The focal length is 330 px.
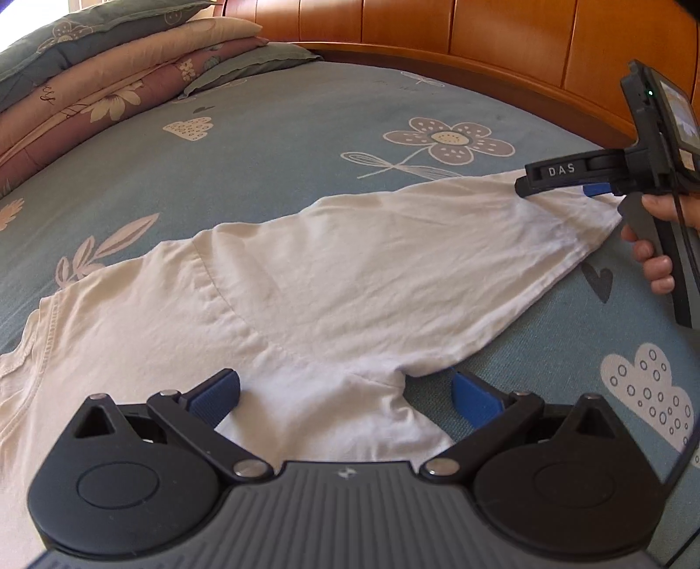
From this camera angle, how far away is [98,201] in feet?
0.914

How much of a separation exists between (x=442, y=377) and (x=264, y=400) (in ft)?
0.282

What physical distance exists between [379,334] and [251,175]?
0.690ft

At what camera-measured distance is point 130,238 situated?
229 mm

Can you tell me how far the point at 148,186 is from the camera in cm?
28.6

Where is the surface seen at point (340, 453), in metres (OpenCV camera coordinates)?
(-0.003, 0.067, 0.127)

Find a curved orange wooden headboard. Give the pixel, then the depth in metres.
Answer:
(481,34), 0.468 metres

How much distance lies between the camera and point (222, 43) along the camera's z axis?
0.617 m

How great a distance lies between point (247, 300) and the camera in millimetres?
181

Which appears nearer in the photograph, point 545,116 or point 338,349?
point 338,349

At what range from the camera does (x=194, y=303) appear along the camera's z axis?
0.592ft

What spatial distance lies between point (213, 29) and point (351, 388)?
0.896 meters

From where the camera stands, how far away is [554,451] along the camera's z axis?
0.186 ft

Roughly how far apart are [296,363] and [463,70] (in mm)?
692

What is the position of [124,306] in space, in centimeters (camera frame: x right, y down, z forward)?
(-14.6, 0.7, 18.0)

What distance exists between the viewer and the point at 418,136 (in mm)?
367

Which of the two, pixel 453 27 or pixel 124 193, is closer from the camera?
pixel 124 193

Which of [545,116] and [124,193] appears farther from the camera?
[545,116]

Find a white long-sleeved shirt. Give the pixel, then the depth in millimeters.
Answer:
(285, 285), 189 millimeters

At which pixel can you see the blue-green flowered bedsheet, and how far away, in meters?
(306, 131), 0.366 meters
